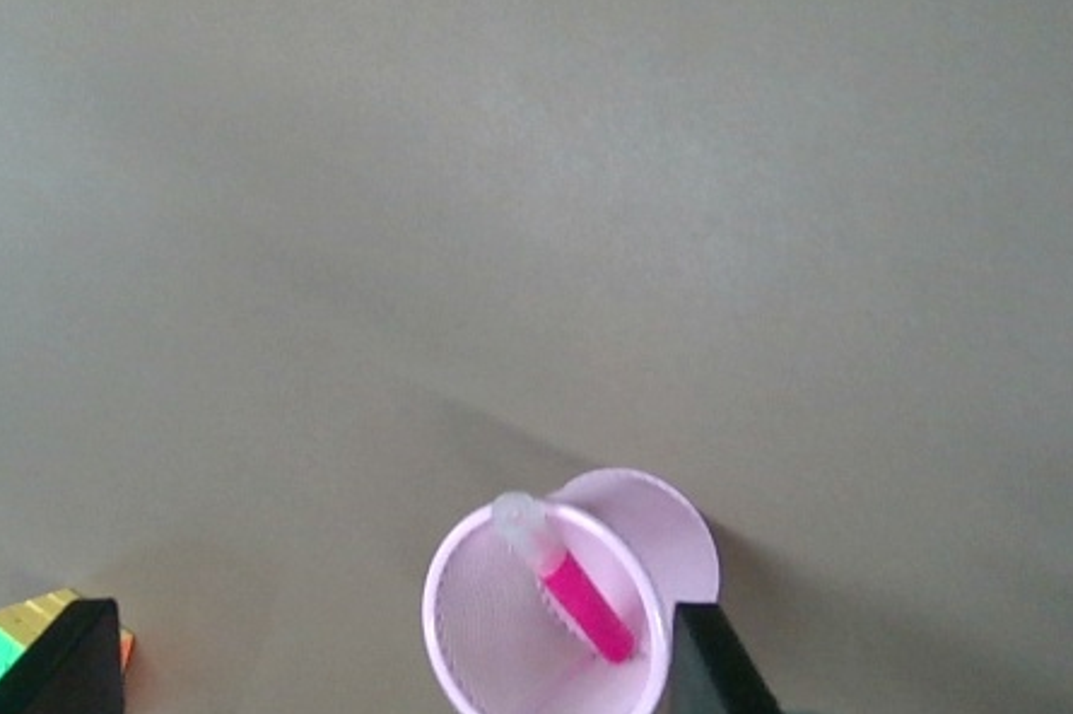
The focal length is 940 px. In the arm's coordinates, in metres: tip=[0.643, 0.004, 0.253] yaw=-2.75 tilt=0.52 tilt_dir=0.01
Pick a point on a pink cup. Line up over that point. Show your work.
Pink cup: at (522, 674)
Where the gripper would land: (719, 500)
Offset right in the picture ≈ -0.067 m
Offset up in the picture ≈ -0.063 m
Picture right, in the arm's axes = (cos(yaw), sin(yaw)) = (cos(-2.75), sin(-2.75)) = (-0.924, -0.382)
Picture up, in the arm's axes = (-sin(yaw), cos(yaw)) = (0.382, -0.924)
Move = offset right · picture right + offset up · picture up = -0.067 · (-0.924, -0.382) + (-0.063) · (0.382, -0.924) = (0.038, 0.084) m
Target = tip + move = (0.643, 0.004) + (0.038, 0.084) = (0.681, 0.088) m
Length of the move = √(0.038² + 0.084²) = 0.092 m
Lined up before the move (within 0.02 m)? 0.092 ≥ 0.02, so no
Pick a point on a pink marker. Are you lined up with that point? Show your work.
Pink marker: at (522, 522)
Where the gripper would land: (719, 500)
Offset right in the picture ≈ -0.040 m
Offset up in the picture ≈ 0.003 m
Picture right, in the arm's axes = (cos(yaw), sin(yaw)) = (cos(-2.75), sin(-2.75)) = (-0.924, -0.382)
Picture up, in the arm's axes = (-sin(yaw), cos(yaw)) = (0.382, -0.924)
Move = offset right · picture right + offset up · picture up = -0.040 · (-0.924, -0.382) + 0.003 · (0.382, -0.924) = (0.038, 0.013) m
Target = tip + move = (0.643, 0.004) + (0.038, 0.013) = (0.681, 0.017) m
Length of the move = √(0.038² + 0.013²) = 0.040 m
Lined up (within 0.02 m)? 0.040 ≥ 0.02, so no
